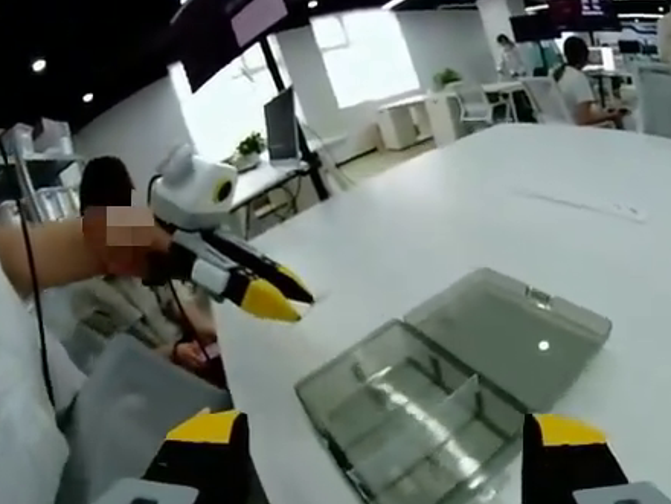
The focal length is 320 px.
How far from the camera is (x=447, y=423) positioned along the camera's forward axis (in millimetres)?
216

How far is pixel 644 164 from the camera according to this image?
43.8cm

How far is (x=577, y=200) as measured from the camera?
0.420m

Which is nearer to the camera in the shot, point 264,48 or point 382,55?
point 264,48

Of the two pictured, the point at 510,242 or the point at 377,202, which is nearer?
the point at 510,242

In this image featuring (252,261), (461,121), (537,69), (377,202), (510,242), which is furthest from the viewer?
(461,121)

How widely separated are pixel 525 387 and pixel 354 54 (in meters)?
5.582

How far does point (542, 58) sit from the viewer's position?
2.445m

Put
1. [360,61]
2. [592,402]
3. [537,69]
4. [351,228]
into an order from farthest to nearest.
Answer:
[360,61] → [537,69] → [351,228] → [592,402]

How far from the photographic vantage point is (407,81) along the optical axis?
16.333 feet

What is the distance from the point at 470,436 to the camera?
200mm

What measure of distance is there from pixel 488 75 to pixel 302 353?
6.795 m

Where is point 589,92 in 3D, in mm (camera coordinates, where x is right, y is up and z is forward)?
(1443, 1007, 1308)

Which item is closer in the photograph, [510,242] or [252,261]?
[252,261]

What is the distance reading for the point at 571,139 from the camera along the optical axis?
0.700 metres

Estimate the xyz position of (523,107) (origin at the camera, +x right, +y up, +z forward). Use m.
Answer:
(2.001, 1.659, 2.887)

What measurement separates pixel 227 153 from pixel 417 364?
15.799 ft

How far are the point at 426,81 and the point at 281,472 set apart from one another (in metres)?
5.999

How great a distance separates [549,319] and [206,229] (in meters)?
0.335

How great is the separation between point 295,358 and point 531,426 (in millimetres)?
294

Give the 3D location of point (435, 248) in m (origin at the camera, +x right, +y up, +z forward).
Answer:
(0.146, 0.007, 0.461)

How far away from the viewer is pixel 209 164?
27.3cm

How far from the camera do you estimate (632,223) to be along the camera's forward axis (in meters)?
0.313
